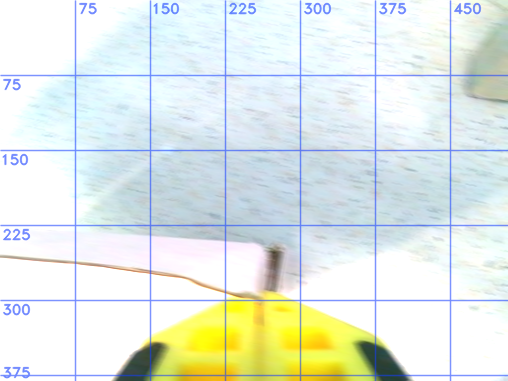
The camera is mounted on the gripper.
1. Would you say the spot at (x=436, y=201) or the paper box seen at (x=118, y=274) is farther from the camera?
The spot at (x=436, y=201)
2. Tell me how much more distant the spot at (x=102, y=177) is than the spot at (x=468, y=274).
5.9 cm
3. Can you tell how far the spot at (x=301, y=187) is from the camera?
23.9 cm
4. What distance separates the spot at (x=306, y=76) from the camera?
26.0 cm
